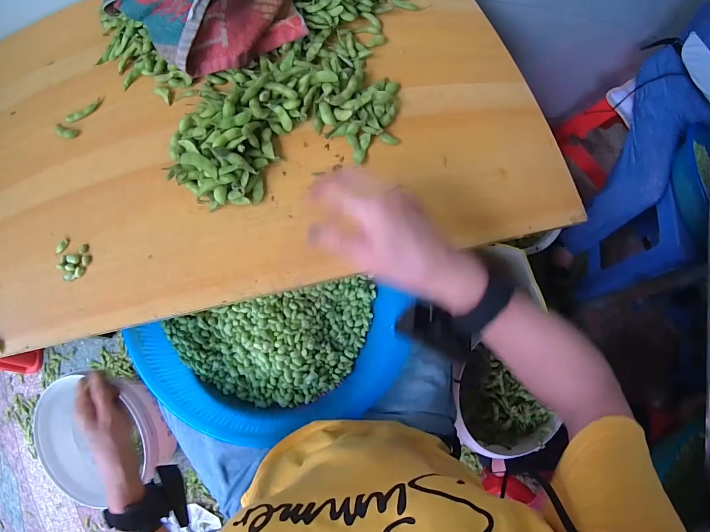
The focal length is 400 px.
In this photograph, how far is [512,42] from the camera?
1193 mm

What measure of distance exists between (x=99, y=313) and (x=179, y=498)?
218 mm

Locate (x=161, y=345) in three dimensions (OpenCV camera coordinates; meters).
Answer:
(-0.286, 0.116, 0.527)

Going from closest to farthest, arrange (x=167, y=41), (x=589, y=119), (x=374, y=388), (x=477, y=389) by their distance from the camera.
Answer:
(x=167, y=41) < (x=374, y=388) < (x=477, y=389) < (x=589, y=119)

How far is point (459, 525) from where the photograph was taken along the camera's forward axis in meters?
0.187

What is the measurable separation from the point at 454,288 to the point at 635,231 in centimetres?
148.2

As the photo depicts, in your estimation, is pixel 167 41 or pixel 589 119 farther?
pixel 589 119

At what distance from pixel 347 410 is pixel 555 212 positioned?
38.3 centimetres

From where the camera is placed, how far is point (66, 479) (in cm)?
58.9

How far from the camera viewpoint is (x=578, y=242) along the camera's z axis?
117.1 centimetres

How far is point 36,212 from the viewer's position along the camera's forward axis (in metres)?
0.363

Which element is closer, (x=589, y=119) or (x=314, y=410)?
(x=314, y=410)

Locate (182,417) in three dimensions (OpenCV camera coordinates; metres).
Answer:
(-0.224, 0.197, 0.455)

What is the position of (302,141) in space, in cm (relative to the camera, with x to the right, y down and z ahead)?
(-5.8, -14.0, 42.9)

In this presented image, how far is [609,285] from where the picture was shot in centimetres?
109.2

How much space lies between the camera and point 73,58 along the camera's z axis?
16.47 inches

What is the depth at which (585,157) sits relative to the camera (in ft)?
3.927

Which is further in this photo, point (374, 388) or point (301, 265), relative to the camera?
point (374, 388)

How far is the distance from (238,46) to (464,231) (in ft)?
1.116

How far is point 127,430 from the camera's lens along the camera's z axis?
1.034 ft

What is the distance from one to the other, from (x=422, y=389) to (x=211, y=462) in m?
0.321

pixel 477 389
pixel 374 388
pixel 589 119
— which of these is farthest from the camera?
pixel 589 119

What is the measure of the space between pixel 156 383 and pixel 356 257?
0.350 m
